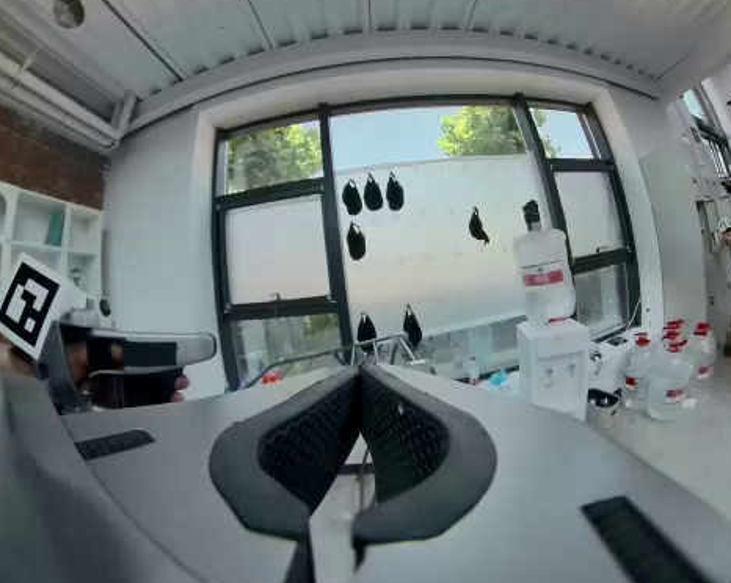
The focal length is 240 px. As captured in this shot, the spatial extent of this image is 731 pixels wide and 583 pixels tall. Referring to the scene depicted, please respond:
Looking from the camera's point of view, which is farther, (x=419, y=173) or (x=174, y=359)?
(x=419, y=173)

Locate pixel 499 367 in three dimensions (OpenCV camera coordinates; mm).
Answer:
(965, 578, 1598)

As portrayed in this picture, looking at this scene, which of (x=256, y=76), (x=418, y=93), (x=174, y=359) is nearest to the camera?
(x=174, y=359)

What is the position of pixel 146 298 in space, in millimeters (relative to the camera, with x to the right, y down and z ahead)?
(-1554, 112, 1349)

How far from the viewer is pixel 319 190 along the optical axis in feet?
4.94

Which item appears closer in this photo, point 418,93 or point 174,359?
point 174,359

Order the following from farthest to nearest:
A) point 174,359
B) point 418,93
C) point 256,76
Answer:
point 418,93
point 256,76
point 174,359

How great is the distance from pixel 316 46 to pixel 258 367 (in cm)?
237.2

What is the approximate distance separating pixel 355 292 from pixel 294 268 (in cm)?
45.8

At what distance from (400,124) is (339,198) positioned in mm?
774

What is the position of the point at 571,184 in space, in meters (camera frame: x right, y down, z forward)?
(1.720, -0.815, 1.452)

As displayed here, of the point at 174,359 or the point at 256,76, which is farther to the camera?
the point at 256,76

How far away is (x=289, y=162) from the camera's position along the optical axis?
5.155ft

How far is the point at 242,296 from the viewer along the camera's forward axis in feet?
5.39

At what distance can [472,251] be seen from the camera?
1.58 metres

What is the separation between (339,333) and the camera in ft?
5.14

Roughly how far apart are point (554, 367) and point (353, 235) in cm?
138.2

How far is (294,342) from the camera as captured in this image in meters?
1.68

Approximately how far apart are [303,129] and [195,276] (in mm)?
1356

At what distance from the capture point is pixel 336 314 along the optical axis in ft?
5.18

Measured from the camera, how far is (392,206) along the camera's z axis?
5.141 feet

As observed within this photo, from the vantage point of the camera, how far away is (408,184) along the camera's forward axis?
61.27 inches

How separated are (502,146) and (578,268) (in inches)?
44.98
